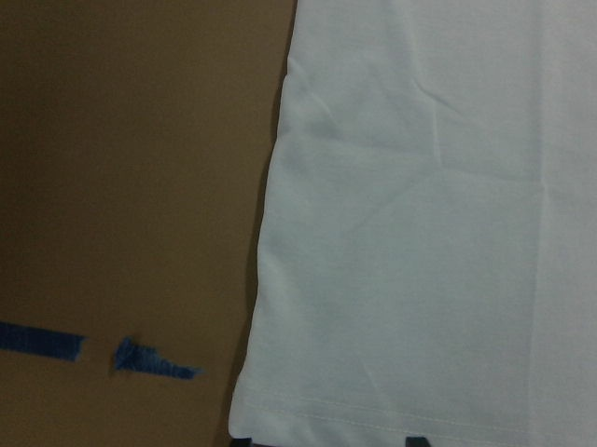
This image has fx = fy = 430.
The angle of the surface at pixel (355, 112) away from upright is 90 deg.
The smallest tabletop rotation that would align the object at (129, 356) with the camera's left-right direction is 23 deg.
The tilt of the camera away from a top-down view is 14 deg.
